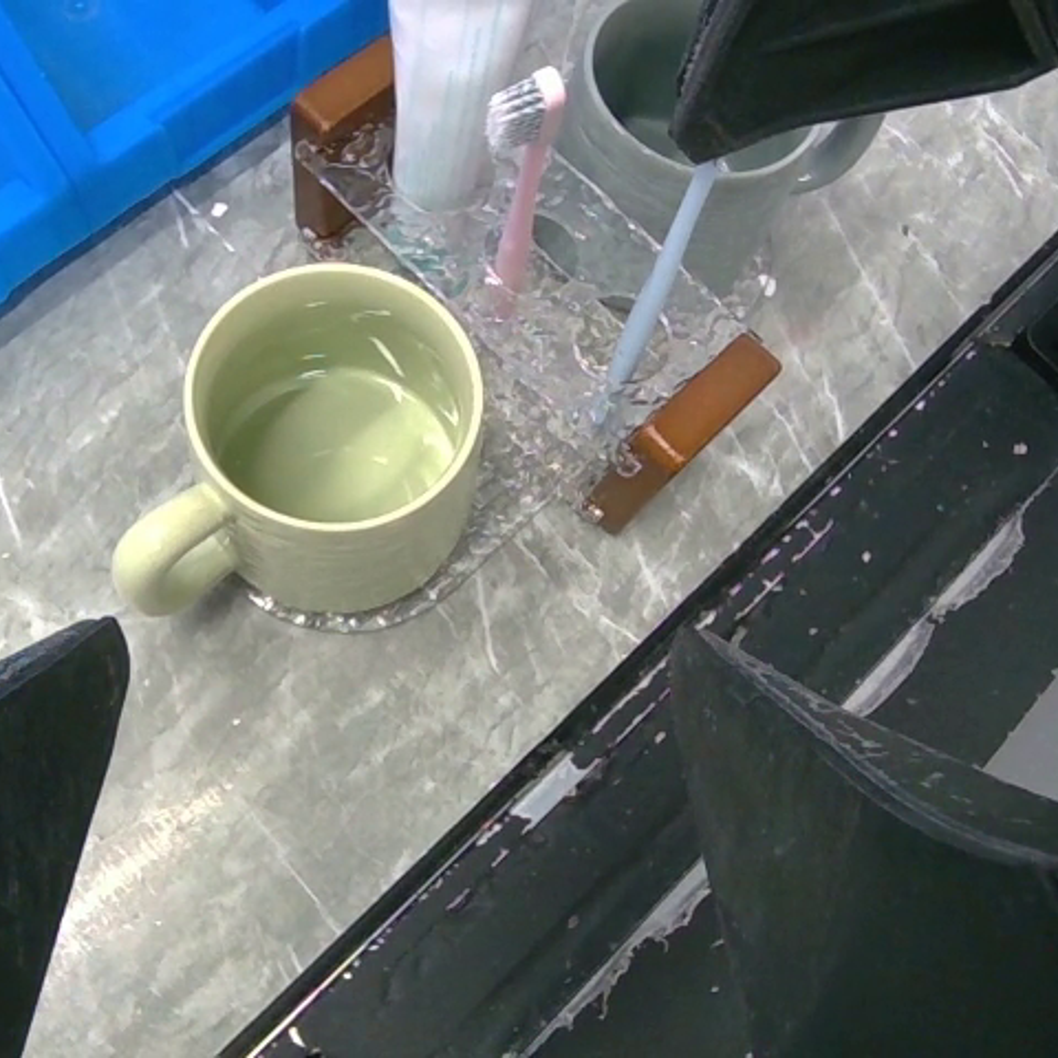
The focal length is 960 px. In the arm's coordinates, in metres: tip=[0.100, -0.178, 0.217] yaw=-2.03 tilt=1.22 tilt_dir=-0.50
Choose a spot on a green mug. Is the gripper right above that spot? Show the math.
Green mug: pixel (336, 373)
Going straight down, the gripper lands at: (342, 768)
Error right in the picture ≈ -0.010 m
Error up in the picture ≈ 0.144 m
Picture right, in the arm's axes = (cos(yaw), sin(yaw)) = (cos(-2.03), sin(-2.03)) = (-0.443, -0.896)
Picture up, in the arm's axes = (-sin(yaw), cos(yaw)) = (0.896, -0.443)
Move = error right * picture right + error up * picture up = -0.010 * (-0.443, -0.896) + 0.144 * (0.896, -0.443) = (0.133, -0.055) m
Goal = tip + move = (0.100, -0.178) + (0.133, -0.055) = (0.233, -0.233) m
Distance to move = sqrt(0.133^2 + (-0.055)^2) = 0.144 m
Lined up (within 0.02 m)? 0.144 >= 0.02, so no
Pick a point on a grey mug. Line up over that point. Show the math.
Grey mug: pixel (620, 153)
Going straight down, the gripper lands at: (342, 768)
Error right in the picture ≈ 0.085 m
Error up in the picture ≈ 0.207 m
Picture right, in the arm's axes = (cos(yaw), sin(yaw)) = (cos(-2.03), sin(-2.03)) = (-0.443, -0.896)
Picture up, in the arm's axes = (-sin(yaw), cos(yaw)) = (0.896, -0.443)
Move = error right * picture right + error up * picture up = 0.085 * (-0.443, -0.896) + 0.207 * (0.896, -0.443) = (0.148, -0.168) m
Goal = tip + move = (0.100, -0.178) + (0.148, -0.168) = (0.248, -0.346) m
Distance to move = sqrt(0.148^2 + (-0.168)^2) = 0.224 m
Lined up to begin with (within 0.02 m)? 0.224 >= 0.02, so no
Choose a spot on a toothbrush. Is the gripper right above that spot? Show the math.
Toothbrush: pixel (530, 104)
Going straight down, the gripper lands at: (342, 768)
Error right in the picture ≈ 0.029 m
Error up in the picture ≈ 0.131 m
Picture right, in the arm's axes = (cos(yaw), sin(yaw)) = (cos(-2.03), sin(-2.03)) = (-0.443, -0.896)
Picture up, in the arm's axes = (-sin(yaw), cos(yaw)) = (0.896, -0.443)
Move = error right * picture right + error up * picture up = 0.029 * (-0.443, -0.896) + 0.131 * (0.896, -0.443) = (0.105, -0.084) m
Goal = tip + move = (0.100, -0.178) + (0.105, -0.084) = (0.205, -0.262) m
Distance to move = sqrt(0.105^2 + (-0.084)^2) = 0.134 m
Lined up (within 0.02 m)? 0.134 >= 0.02, so no
